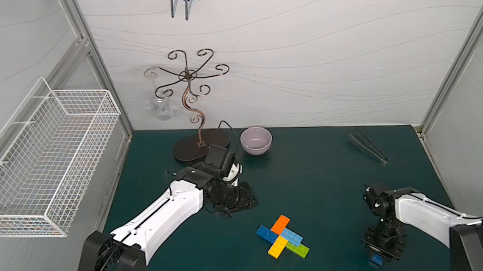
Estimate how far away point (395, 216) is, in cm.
68.9
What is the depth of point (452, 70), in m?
1.051
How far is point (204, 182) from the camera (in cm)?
61.4
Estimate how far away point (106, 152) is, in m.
0.750
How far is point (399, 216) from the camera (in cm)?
67.3
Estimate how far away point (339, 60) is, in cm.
103.3
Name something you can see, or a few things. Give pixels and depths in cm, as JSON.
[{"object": "lime green lego brick", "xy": [302, 251], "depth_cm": 91.3}, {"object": "dark blue lego brick", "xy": [263, 231], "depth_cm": 94.1}, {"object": "black tongs", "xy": [375, 152], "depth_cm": 115.4}, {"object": "small glass bottle", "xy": [162, 107], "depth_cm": 100.5}, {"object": "brown metal jewelry stand", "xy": [190, 150], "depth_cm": 114.3}, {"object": "white wire basket", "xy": [66, 136], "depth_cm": 77.7}]
